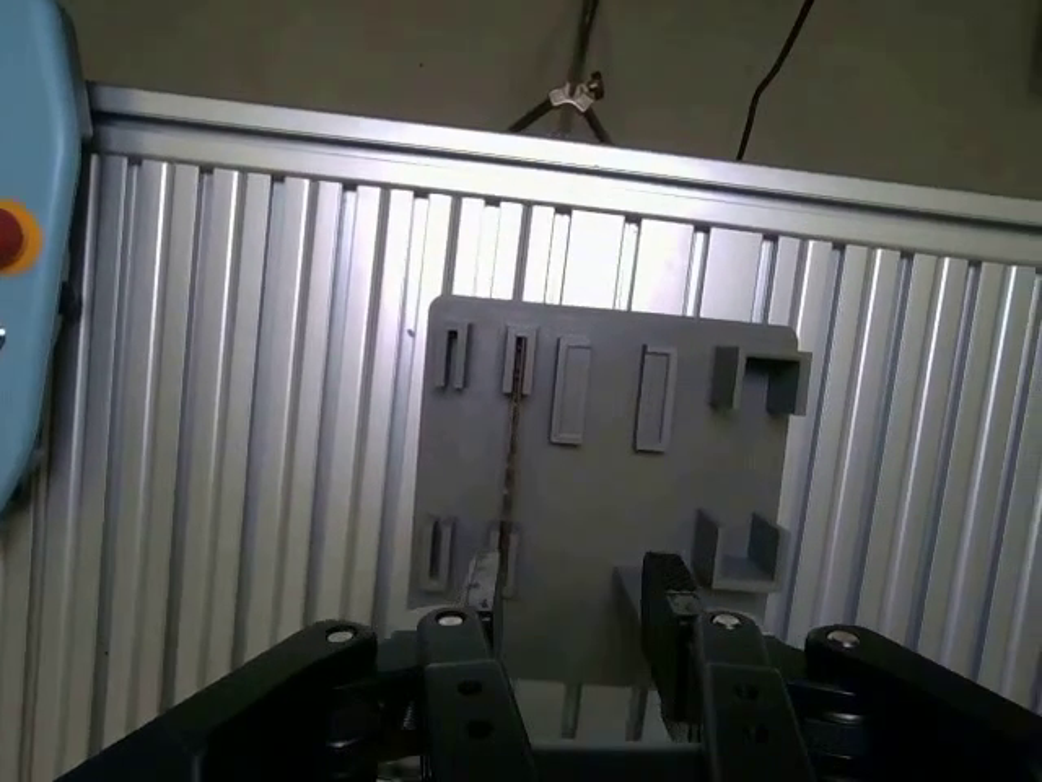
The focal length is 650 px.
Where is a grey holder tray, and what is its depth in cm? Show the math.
Pixel: (653, 427)
Opposite edges: (589, 681), (621, 313)
Size in pixels = sqrt((621 - 589)^2 + (681 - 313)^2) = 369 px
Real size ≈ 21.3 cm
Depth = focal length * real size / size in pixels = 650 * 21.3 / 369 = 37.5 cm
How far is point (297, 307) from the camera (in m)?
0.359
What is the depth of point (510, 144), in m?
0.353
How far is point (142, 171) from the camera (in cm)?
35.1
